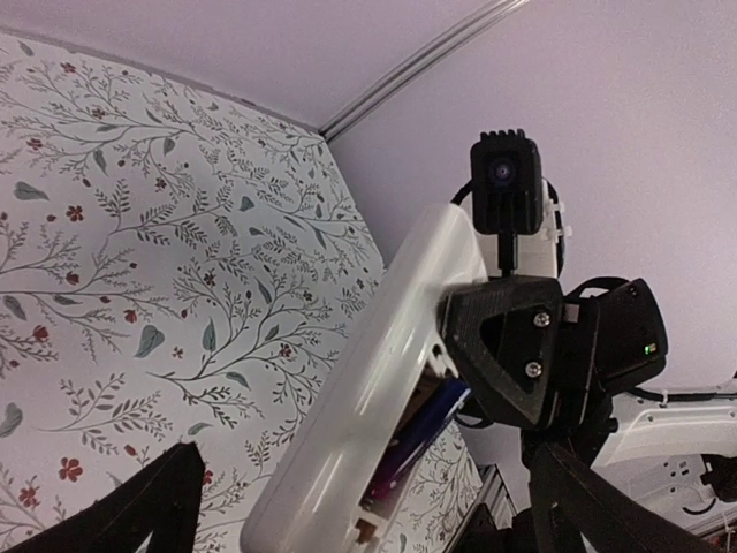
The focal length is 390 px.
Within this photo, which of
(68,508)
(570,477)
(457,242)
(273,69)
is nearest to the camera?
(570,477)

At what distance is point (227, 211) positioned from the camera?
1.389 feet

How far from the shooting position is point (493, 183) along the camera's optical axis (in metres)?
0.188

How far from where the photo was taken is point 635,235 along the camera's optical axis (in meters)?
0.527

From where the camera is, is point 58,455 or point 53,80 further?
point 53,80

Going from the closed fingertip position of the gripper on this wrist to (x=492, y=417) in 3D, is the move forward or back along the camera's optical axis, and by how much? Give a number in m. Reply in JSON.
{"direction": "forward", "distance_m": 0.050}

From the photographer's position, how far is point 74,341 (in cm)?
22.4

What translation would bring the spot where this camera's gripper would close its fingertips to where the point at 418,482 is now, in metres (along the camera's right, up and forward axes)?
(0.068, -0.220, 0.362)

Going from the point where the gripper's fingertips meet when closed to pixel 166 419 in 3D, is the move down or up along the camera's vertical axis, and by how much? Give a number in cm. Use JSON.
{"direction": "down", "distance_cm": 5.9}

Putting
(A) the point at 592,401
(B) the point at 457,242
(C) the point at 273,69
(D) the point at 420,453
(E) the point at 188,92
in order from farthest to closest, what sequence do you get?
(C) the point at 273,69 > (E) the point at 188,92 > (A) the point at 592,401 > (B) the point at 457,242 > (D) the point at 420,453

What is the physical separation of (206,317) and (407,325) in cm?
27.8

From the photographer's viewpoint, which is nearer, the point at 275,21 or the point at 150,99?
the point at 150,99

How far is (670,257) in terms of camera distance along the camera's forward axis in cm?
49.8

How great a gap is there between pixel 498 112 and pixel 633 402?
1.795 feet

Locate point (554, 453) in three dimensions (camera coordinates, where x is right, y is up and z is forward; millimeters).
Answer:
(48, -46, 84)

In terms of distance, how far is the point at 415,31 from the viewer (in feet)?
2.006

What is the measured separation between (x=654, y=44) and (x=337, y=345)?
72.1cm

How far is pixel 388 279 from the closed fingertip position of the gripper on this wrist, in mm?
56

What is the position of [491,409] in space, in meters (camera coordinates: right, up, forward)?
(0.048, -0.053, 0.138)

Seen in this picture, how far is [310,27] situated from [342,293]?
40.1 centimetres

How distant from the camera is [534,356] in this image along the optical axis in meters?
0.148

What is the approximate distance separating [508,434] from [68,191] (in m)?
0.734

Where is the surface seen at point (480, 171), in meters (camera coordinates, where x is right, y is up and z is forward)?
(0.059, 0.051, 0.191)

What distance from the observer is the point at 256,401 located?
0.333m

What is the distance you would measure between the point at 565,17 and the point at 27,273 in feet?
2.753

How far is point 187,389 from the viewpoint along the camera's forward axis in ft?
0.928

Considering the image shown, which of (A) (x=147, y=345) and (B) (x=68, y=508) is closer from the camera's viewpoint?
(B) (x=68, y=508)
